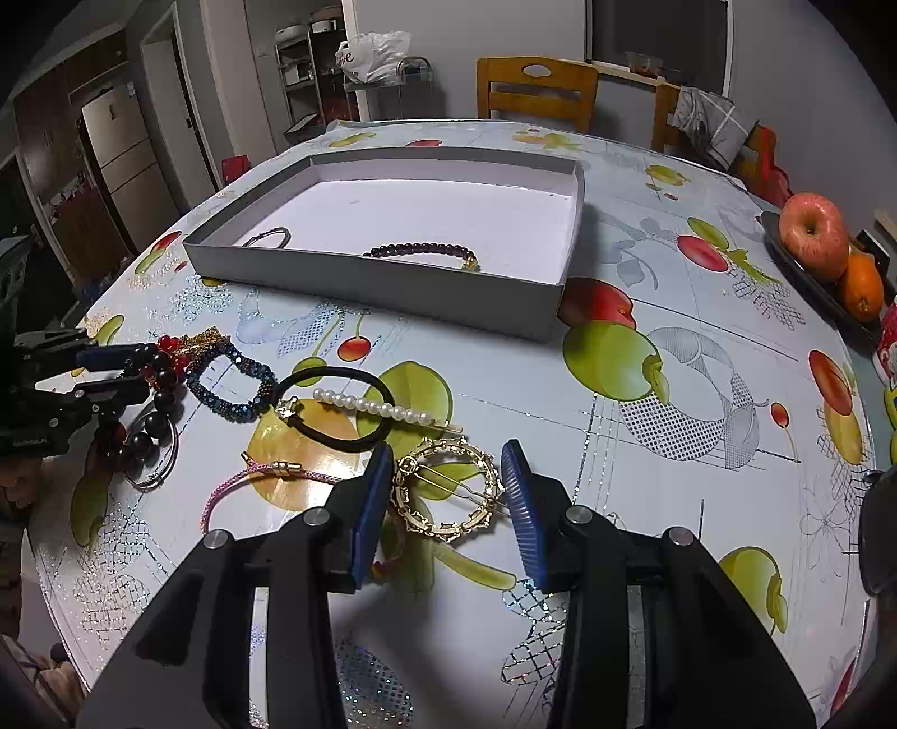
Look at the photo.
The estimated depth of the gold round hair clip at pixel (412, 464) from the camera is 13 cm.
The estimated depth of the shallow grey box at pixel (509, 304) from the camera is 15 cm.
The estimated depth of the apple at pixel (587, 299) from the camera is 18 cm.
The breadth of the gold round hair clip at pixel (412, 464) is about 4 cm.
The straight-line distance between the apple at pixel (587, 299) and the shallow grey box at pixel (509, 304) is 6 cm.
